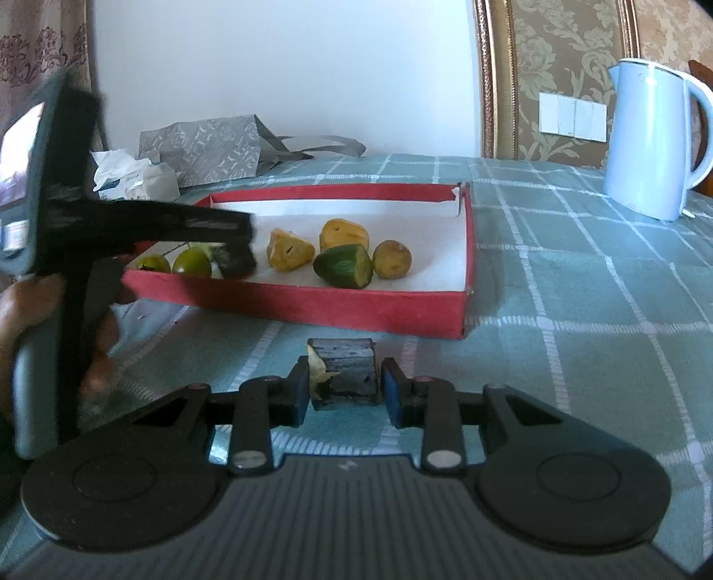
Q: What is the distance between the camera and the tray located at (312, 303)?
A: Estimated at 0.204 m.
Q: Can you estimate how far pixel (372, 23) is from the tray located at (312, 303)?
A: Somewhere around 0.751 m.
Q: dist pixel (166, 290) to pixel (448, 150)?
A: Approximately 0.714 m.
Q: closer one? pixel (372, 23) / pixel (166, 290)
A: Closer: pixel (166, 290)
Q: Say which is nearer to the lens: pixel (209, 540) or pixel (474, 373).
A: Pretty sure it's pixel (209, 540).
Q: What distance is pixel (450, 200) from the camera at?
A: Around 0.327 m.
